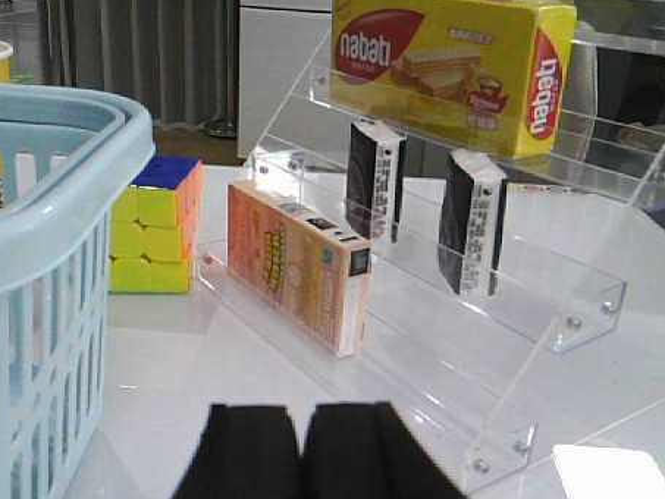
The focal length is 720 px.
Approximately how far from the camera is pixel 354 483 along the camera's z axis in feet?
0.306

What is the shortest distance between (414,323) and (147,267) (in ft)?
0.696

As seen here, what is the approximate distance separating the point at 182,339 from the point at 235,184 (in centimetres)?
13.3

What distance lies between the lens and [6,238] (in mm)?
201

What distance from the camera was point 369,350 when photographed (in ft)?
1.700

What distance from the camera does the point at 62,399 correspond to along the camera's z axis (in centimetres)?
31.7

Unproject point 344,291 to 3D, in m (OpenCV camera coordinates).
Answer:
(0.008, 0.027, 0.473)

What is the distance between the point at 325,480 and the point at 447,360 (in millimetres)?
432

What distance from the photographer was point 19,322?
9.92 inches

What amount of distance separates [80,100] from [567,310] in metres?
0.272

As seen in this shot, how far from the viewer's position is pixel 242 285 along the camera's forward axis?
1.921 ft

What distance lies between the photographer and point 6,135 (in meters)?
0.373

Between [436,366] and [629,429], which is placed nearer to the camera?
[629,429]

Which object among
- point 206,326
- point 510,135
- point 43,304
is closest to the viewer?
point 43,304

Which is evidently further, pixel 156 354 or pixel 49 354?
pixel 156 354

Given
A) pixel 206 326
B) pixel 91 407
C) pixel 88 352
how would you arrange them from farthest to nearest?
pixel 206 326
pixel 91 407
pixel 88 352

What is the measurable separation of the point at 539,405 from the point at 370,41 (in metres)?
0.282

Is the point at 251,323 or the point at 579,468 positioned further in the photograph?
the point at 251,323

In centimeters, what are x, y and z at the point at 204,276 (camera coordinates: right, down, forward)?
(-10.7, 2.3, 59.9)

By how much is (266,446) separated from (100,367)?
0.313 m

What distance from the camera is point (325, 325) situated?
1.626 feet

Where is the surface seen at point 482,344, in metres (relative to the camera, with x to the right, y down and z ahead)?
(0.110, 0.070, 0.541)

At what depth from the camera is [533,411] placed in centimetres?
46.8
